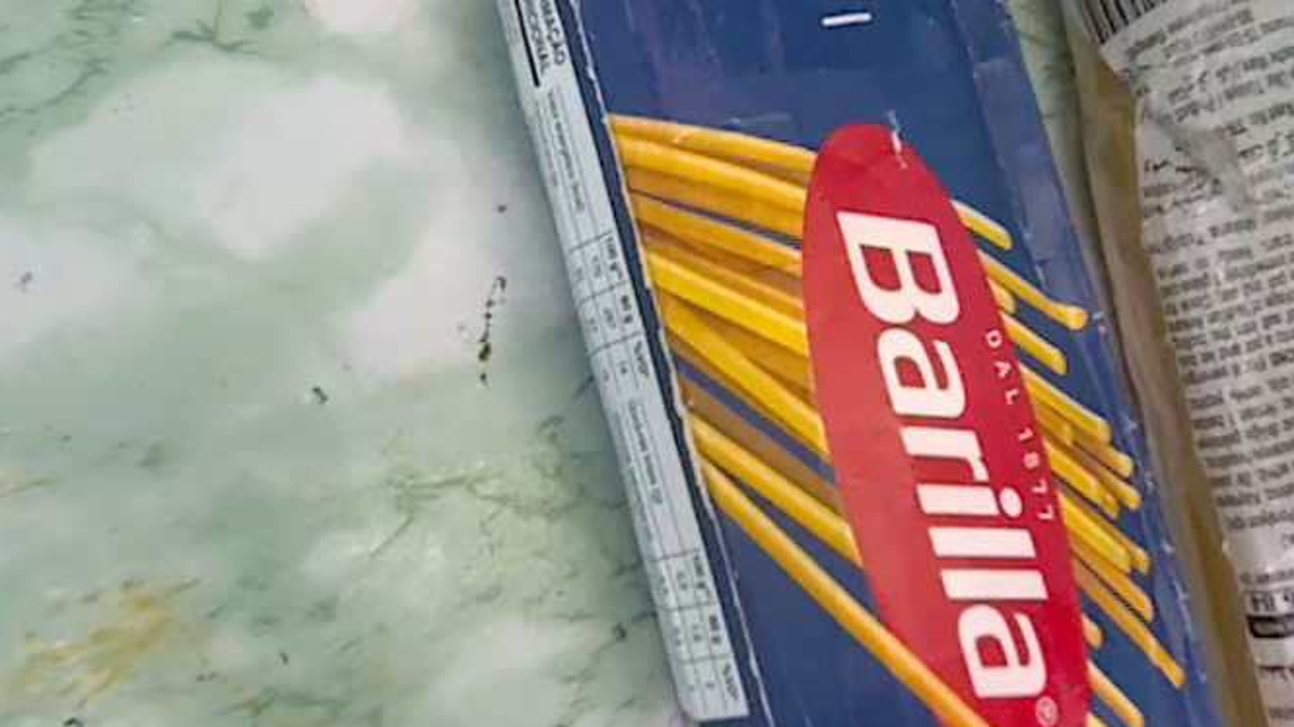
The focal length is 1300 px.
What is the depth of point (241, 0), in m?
0.190
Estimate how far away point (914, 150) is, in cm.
18.1
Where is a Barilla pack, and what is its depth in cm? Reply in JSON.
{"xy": [912, 570], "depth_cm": 16.7}
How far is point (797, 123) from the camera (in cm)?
17.3
